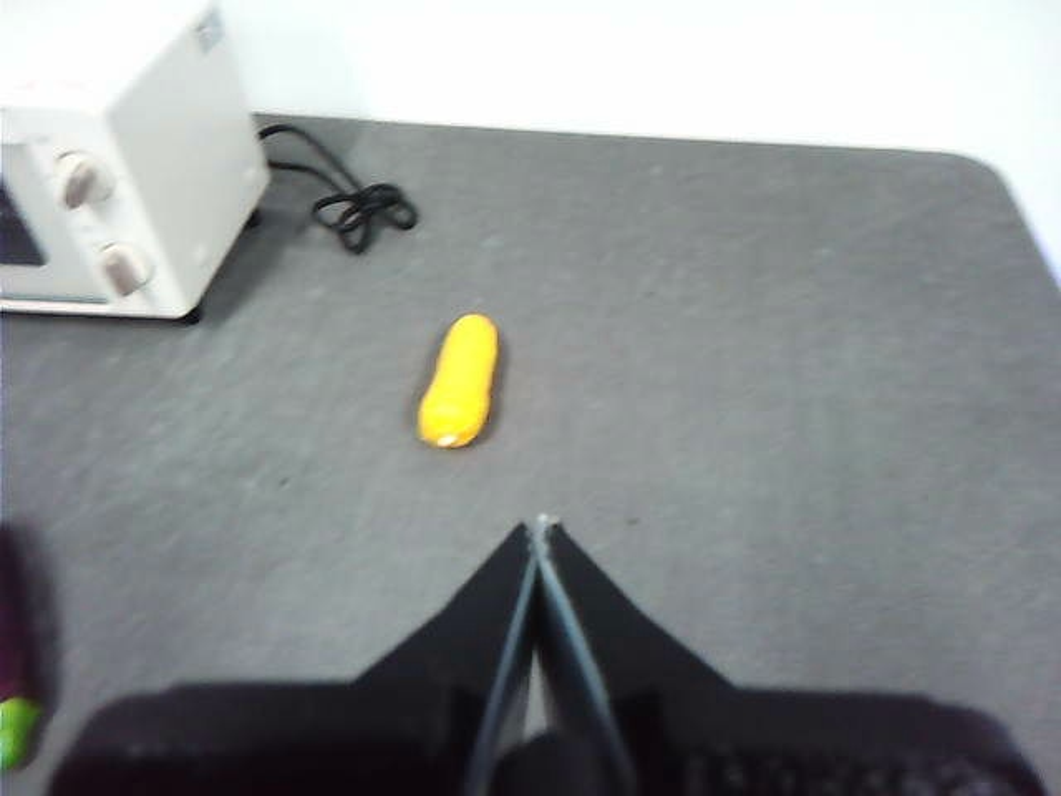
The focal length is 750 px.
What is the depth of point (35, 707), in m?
0.403
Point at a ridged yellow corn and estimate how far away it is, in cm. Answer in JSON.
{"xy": [455, 407], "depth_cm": 52.4}
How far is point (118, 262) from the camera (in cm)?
55.2
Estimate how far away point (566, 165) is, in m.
0.815
